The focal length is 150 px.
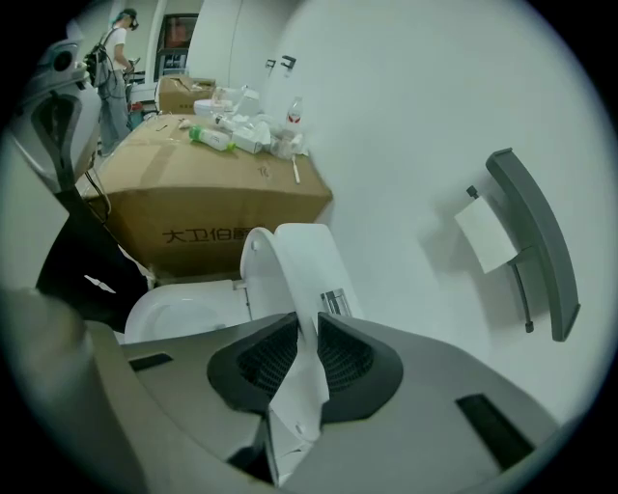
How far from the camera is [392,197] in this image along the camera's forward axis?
32.9 centimetres

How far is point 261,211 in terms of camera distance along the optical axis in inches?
18.89

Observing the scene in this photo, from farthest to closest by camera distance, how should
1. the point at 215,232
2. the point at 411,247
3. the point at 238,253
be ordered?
the point at 238,253 → the point at 215,232 → the point at 411,247

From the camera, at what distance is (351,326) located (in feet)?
0.28

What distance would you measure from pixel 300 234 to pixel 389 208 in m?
0.24

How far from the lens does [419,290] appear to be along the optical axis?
280mm

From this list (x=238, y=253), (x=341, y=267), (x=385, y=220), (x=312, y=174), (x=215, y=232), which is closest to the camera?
(x=341, y=267)

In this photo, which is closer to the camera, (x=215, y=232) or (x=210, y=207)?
(x=210, y=207)

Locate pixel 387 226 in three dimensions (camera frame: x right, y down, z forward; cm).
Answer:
(20.4, -4.5, 34.9)

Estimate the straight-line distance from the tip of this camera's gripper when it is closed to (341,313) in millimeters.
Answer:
123

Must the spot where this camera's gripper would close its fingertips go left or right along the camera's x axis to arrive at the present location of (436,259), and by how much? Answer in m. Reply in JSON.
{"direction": "right", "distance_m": 0.277}

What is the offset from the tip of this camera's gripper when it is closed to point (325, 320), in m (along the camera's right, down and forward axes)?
(0.020, 0.004, -0.007)

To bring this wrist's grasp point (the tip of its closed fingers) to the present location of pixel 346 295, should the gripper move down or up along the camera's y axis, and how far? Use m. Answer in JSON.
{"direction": "down", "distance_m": 0.032}

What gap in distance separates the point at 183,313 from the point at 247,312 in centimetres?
19.1

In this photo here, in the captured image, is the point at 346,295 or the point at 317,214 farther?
the point at 317,214

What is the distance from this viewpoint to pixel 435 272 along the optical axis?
0.25 m

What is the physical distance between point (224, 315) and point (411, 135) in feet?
2.24

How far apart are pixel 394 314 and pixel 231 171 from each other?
61.9 centimetres

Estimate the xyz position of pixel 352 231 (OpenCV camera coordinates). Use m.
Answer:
(0.142, -0.041, 0.455)

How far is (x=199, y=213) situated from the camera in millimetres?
389

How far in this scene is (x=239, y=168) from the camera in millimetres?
407

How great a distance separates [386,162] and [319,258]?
310mm

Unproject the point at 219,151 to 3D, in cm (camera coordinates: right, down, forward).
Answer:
(-30.7, -31.7, 40.8)

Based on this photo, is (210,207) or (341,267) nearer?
(341,267)

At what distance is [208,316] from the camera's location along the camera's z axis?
1.125ft

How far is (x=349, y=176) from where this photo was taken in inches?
17.52
